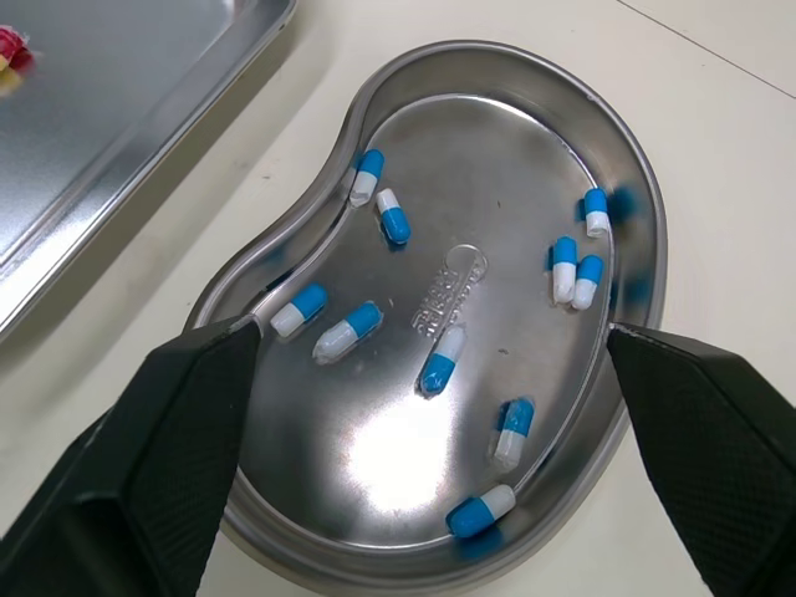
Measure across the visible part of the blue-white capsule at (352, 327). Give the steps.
True span ≈ 2.5 cm
Opposite edges: (314, 359), (377, 308)
Span in pixels = √((377 − 314)² + (359 − 308)²) = 81 px
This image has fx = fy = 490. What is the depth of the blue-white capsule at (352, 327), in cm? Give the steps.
Depth = focal length × true span ÷ span in pixels = 490 × 2.5 ÷ 81 = 15.1 cm
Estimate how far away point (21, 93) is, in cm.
16.2
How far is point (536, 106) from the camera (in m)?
0.18
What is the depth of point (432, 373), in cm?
14.8
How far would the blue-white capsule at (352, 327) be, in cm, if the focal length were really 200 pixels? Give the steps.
Depth = focal length × true span ÷ span in pixels = 200 × 2.5 ÷ 81 = 6.2 cm
